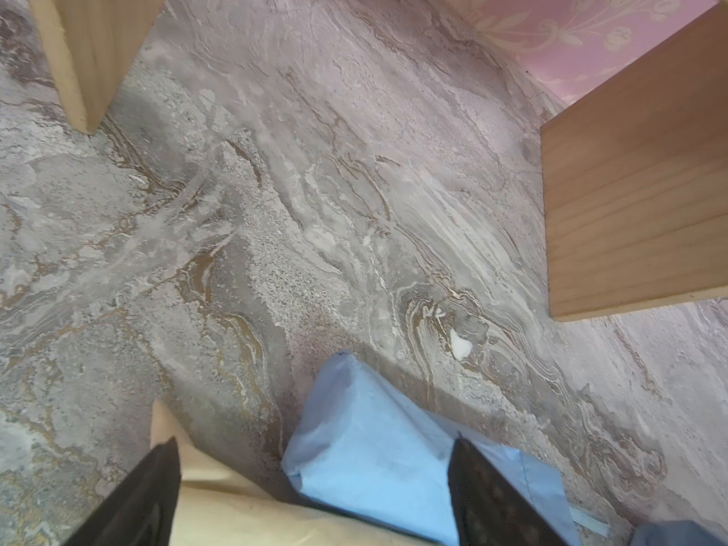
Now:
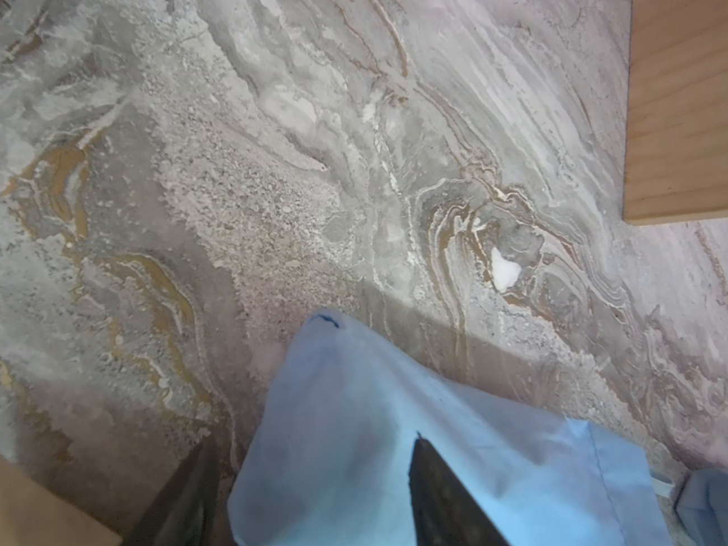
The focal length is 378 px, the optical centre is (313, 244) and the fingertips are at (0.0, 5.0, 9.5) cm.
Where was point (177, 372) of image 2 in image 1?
[251, 387]
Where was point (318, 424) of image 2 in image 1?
[337, 401]
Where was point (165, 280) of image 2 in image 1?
[248, 331]
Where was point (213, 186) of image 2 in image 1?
[277, 279]
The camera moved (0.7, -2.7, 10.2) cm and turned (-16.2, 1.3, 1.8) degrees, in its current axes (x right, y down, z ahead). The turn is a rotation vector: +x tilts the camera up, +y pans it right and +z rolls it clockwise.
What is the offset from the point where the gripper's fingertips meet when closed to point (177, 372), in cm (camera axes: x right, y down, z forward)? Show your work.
In image 1: (251, 387)
Lens distortion: small
With the camera's turn undone = (251, 387) rotated by (16.2, -1.3, -1.8) degrees = (249, 276)
Disparity in y = 276 - 372 = -96 px
Pixels from centre = 276 - 244 = 32 px
Depth = (focal length * move down - pixels from centre * move ahead) / disparity = (378 * (-2.7) - 32 * 10.2) / (-96) = (-1020.6 - 326.4) / (-96) = -1347 / (-96) = 14.0 cm
Right of the camera ~ -5.1 cm
Down from the camera ~ 4.5 cm
From the fingertips = (right, down, depth) - fingertips = (-5.1, 4.5, 14.0) - (0.0, 5.0, 9.5) = (-5.1, -0.5, 4.5) cm
Between the fingers? no
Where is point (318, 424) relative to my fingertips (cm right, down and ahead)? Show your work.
In image 1: (337, 401)
Lens distortion: small
With the camera's turn undone = (337, 401) rotated by (16.2, -1.3, -1.8) degrees = (330, 285)
Disparity in y = 285 - 424 = -139 px
Pixels from centre = 285 - 244 = 41 px
Depth = (focal length * move down - pixels from centre * move ahead) / disparity = (378 * (-2.7) - 41 * 10.2) / (-139) = (-1020.6 - 418.2) / (-139) = -1438.8 / (-139) = 10.4 cm
Right of the camera ~ 0.1 cm
Down from the camera ~ 4.6 cm
From the fingertips = (right, down, depth) - fingertips = (0.1, 4.6, 10.4) - (0.0, 5.0, 9.5) = (0.1, -0.4, 0.9) cm
Between the fingers? maybe
